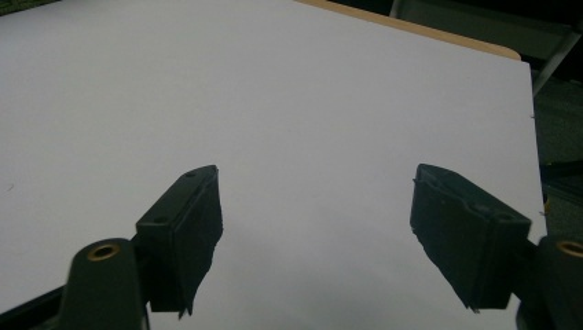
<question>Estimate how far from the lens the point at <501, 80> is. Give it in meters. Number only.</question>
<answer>0.33</answer>
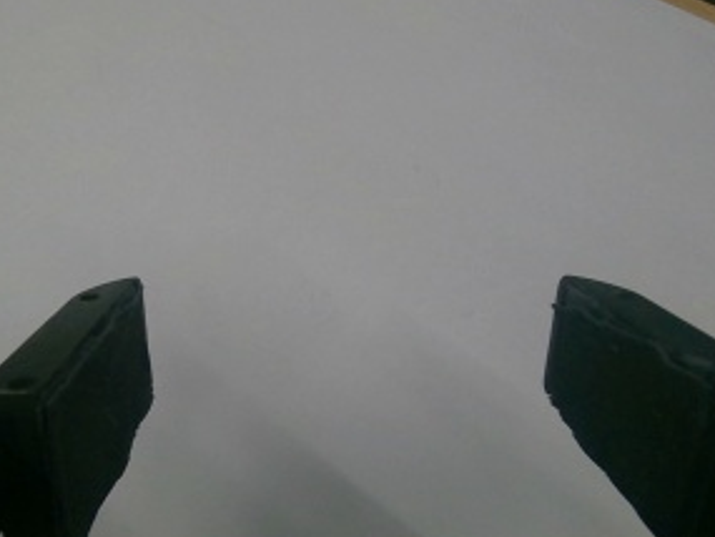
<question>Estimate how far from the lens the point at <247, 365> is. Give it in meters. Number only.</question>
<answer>0.15</answer>
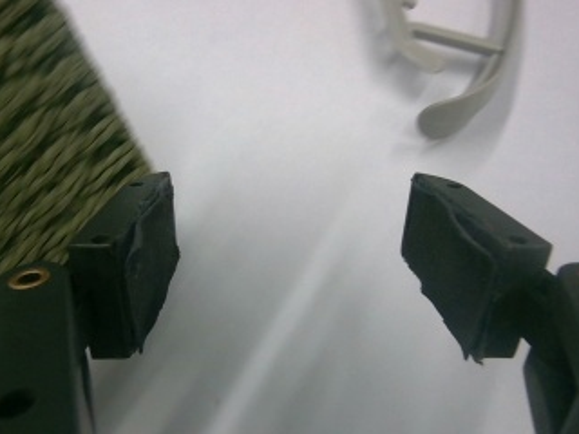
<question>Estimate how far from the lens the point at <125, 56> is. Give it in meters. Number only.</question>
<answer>0.25</answer>
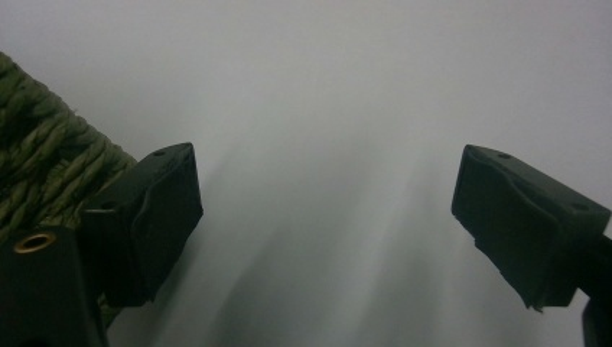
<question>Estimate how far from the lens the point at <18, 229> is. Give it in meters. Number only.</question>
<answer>0.08</answer>
